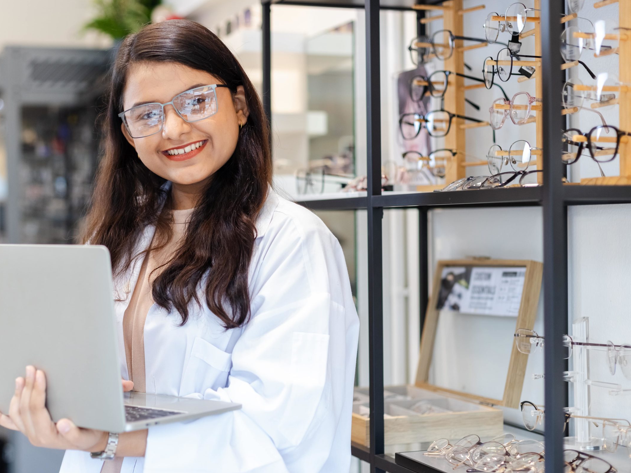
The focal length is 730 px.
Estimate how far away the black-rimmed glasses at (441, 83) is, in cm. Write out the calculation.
Opposite edges: (411, 98), (483, 79)
True size ≈ 19.5 cm
Size in the image = √((483 − 411)² + (98 − 79)²) = 74 px
Distance from the camera = focal length × true size / size in the image = 730 × 19.5 / 74 = 192.4 cm
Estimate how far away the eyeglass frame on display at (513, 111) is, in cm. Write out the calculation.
Opposite edges: (489, 112), (540, 102)
True size ≈ 10.4 cm
Size in the image = √((540 − 489)² + (112 − 102)²) = 52 px
Distance from the camera = focal length × true size / size in the image = 730 × 10.4 / 52 = 146.0 cm
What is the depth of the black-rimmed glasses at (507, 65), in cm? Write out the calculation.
Opposite edges: (482, 72), (540, 56)
True size ≈ 12.8 cm
Size in the image = √((540 − 482)² + (72 − 56)²) = 60 px
Distance from the camera = focal length × true size / size in the image = 730 × 12.8 / 60 = 155.7 cm
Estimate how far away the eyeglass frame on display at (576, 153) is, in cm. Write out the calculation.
Opposite edges: (579, 129), (601, 175)
True size ≈ 9.0 cm
Size in the image = √((601 − 579)² + (175 − 129)²) = 51 px
Distance from the camera = focal length × true size / size in the image = 730 × 9.0 / 51 = 128.8 cm
